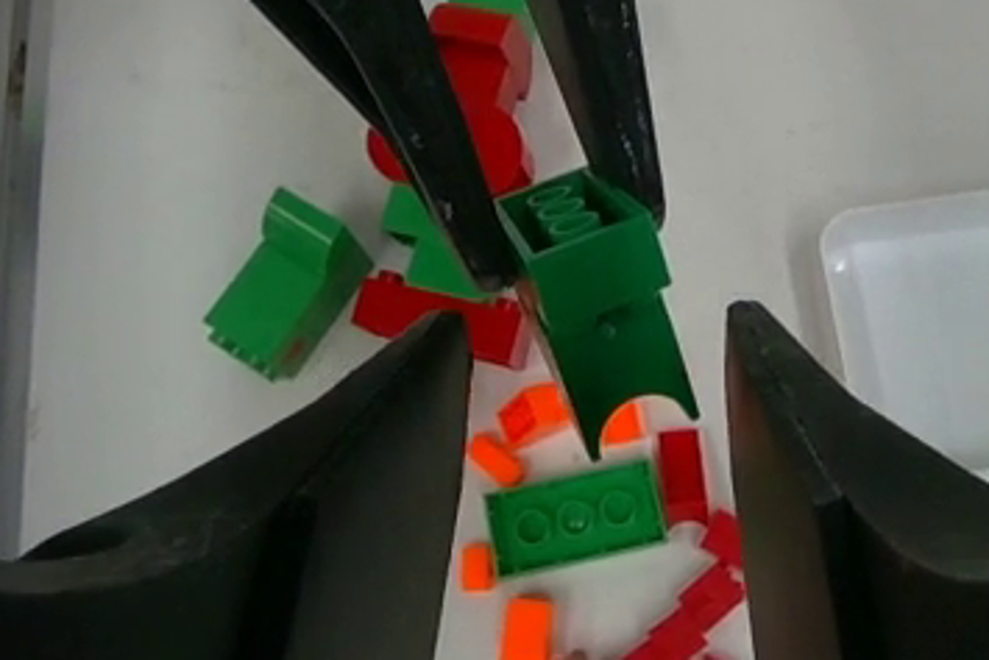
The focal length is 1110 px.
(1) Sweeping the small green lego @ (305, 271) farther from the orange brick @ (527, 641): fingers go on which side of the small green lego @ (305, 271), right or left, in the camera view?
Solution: right
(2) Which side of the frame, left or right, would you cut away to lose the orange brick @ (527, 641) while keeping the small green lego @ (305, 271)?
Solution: right
